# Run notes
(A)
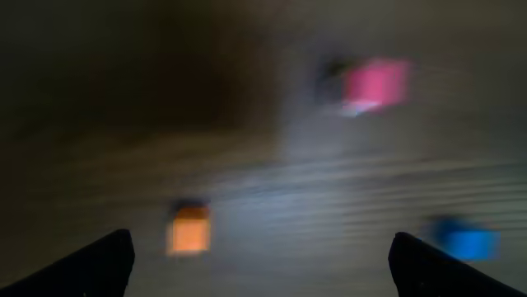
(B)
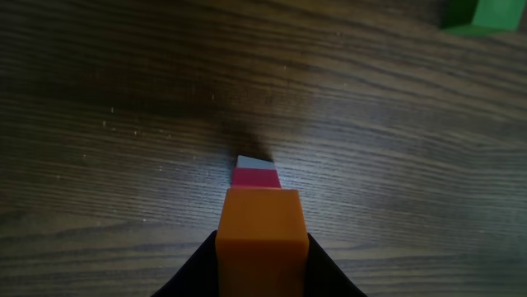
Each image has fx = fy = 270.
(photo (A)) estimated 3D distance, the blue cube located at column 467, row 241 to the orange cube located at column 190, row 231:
25.7 cm.
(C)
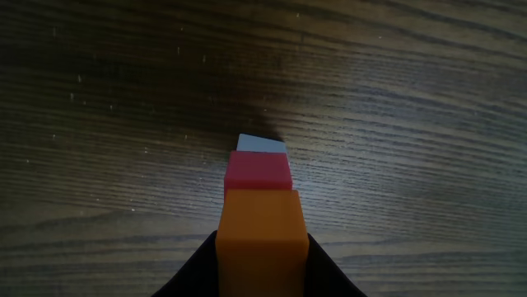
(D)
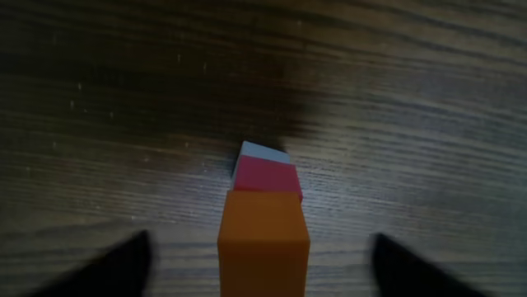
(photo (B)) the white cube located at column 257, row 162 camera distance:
18.4 cm.
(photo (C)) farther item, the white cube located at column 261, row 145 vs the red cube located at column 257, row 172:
The white cube.
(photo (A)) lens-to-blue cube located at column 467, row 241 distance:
25.2 cm.
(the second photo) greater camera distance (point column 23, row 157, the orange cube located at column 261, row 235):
Point column 23, row 157.
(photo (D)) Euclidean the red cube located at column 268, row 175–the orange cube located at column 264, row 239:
3.9 cm.
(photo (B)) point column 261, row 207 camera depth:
9.1 cm.
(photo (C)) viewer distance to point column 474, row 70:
13.6 cm.
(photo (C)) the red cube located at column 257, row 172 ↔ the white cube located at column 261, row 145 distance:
3.5 cm.
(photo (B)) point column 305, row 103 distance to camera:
17.7 cm.
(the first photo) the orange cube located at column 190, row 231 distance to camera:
20.7 cm.
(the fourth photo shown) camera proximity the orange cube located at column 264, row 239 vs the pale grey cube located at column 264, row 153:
The orange cube.
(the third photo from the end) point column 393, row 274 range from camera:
21.7 cm.
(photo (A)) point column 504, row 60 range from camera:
25.4 cm.
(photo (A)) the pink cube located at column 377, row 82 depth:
17.3 cm.
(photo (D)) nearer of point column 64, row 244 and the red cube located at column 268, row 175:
The red cube located at column 268, row 175.
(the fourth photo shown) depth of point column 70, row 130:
14.3 cm.
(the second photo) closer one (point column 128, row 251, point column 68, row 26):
Point column 68, row 26.
